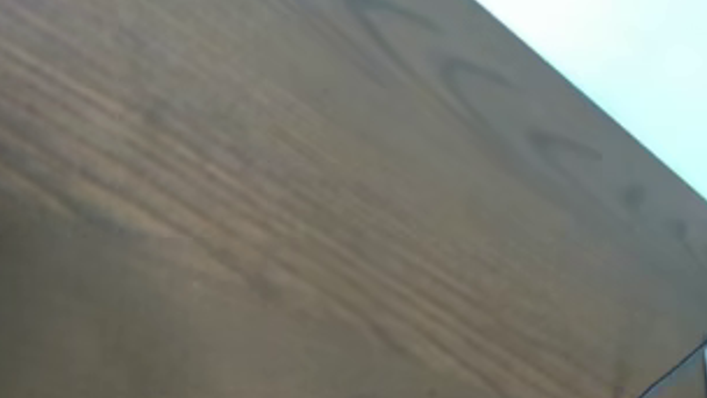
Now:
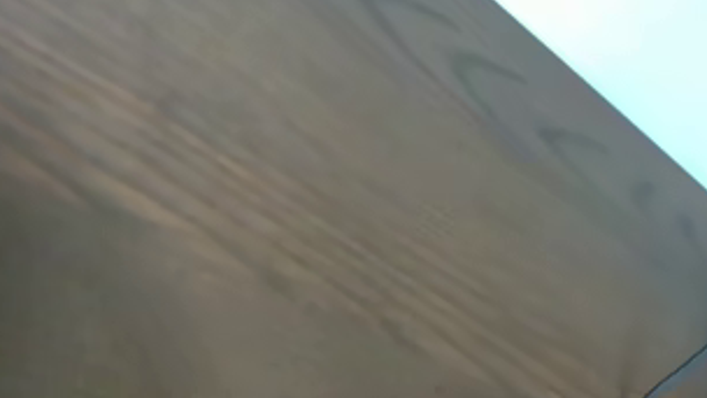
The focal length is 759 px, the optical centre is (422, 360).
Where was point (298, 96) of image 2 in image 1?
[288, 104]
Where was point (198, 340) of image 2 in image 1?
[189, 350]
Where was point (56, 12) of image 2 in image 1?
[44, 24]
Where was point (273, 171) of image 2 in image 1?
[263, 179]
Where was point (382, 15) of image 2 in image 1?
[371, 22]
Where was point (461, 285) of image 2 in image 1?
[453, 290]
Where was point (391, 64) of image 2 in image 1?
[381, 71]
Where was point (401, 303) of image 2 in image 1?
[392, 310]
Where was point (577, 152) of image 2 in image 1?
[568, 156]
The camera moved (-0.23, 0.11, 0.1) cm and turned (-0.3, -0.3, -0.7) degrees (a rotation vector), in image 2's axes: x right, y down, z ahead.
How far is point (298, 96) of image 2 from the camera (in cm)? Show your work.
In image 1: (288, 104)
Lens distortion: small
Without the rotation = (288, 104) rotated by (0.3, 0.3, 0.7) degrees = (295, 98)
Disparity in x = 295 - 298 = -3 px, too small to triangulate
Depth by eye: about 43.6 cm
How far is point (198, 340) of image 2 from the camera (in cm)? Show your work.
In image 1: (189, 350)
Lens distortion: small
Without the rotation = (189, 350) rotated by (0.3, 0.3, 0.7) degrees = (193, 343)
Disparity in x = 193 - 198 = -5 px, too small to triangulate
Depth by eye: about 34.6 cm
